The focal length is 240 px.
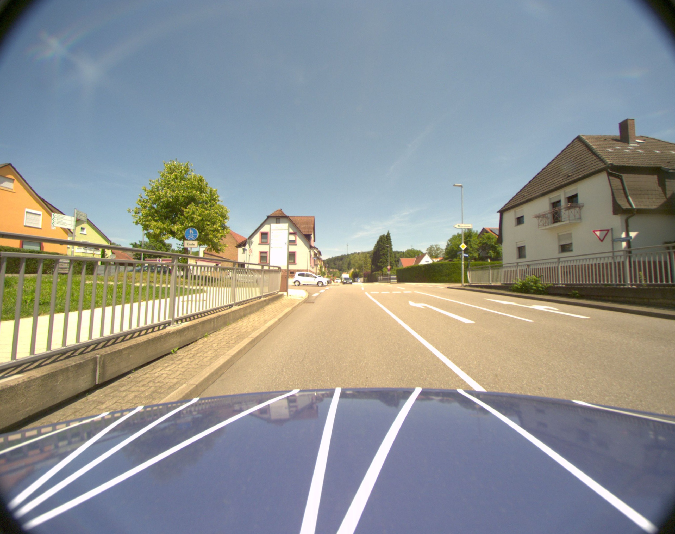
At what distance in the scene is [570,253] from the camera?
618 inches

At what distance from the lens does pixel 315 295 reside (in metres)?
15.8

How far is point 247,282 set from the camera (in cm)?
770

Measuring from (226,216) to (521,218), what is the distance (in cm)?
2533

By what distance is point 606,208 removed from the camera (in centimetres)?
1375

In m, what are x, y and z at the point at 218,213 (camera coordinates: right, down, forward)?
(-8.58, -4.03, 16.97)

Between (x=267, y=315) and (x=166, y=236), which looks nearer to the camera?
(x=267, y=315)

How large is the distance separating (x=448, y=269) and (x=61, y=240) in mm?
43530

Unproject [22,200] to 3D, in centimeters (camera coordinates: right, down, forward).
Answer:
(-2812, -617, 2107)

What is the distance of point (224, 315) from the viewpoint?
20.4 feet

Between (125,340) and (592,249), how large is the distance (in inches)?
858

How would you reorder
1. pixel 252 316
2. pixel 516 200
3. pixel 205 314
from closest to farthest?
pixel 205 314 < pixel 252 316 < pixel 516 200

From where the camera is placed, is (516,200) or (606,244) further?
(516,200)

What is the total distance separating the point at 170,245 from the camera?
51855 millimetres

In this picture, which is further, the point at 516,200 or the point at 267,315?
the point at 516,200

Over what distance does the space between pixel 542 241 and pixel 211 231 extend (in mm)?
23622

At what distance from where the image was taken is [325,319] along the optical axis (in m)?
7.99

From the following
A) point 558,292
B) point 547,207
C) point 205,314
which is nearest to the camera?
point 205,314

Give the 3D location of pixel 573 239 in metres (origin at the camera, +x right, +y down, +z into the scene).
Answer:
(15.41, -1.96, 15.56)

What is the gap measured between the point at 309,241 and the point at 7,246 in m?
28.1

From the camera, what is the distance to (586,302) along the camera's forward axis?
9.37 meters

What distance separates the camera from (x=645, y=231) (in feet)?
43.0

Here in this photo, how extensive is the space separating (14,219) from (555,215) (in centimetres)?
4390
